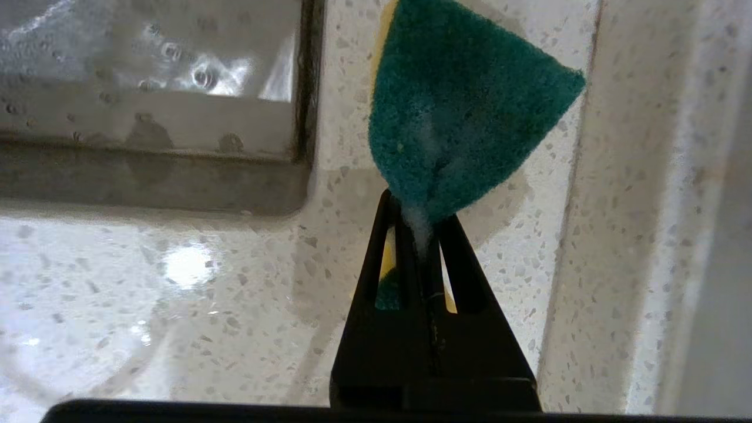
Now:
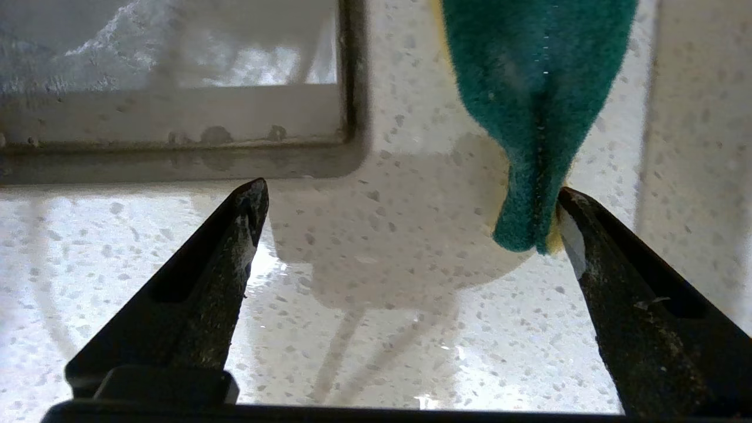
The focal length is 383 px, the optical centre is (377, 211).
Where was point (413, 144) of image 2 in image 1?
[356, 195]
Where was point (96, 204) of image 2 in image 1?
[1, 226]
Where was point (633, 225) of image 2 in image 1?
[551, 287]
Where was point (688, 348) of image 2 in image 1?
on the gripper
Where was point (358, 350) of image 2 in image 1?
[281, 393]
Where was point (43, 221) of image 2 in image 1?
out of view
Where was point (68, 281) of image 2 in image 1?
out of view
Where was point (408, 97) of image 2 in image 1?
[354, 150]
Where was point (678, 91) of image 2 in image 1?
[596, 174]
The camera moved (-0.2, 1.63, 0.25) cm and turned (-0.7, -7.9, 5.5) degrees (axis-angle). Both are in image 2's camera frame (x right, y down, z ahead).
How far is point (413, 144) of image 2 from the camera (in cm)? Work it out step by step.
Match in image 1: (356, 195)
Lens distortion: small
Corrected for the turn = (356, 195) rotated by (0.7, 7.9, -5.5) degrees = (407, 190)
Shift in y = 190 − 144 = 46 px
Pixels from centre = 190 − 211 = -21 px
Depth = (focal length × move down − pixels from centre × move ahead) / shift = (383 × 1.63 − (-21) × 0.25) / 46 = (624.29 − (-5.25)) / 46 = 629.54 / 46 = 13.7 cm
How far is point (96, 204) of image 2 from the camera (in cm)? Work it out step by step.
Match in image 1: (1, 226)
Lens distortion: small
Corrected for the turn = (1, 226) rotated by (0.7, 7.9, -5.5) degrees = (96, 250)
Shift in y = 250 − 204 = 46 px
Pixels from centre = 250 − 211 = 39 px
Depth = (focal length × move down − pixels from centre × move ahead) / shift = (383 × 1.63 − 39 × 0.25) / 46 = (624.29 − 9.75) / 46 = 614.54 / 46 = 13.4 cm
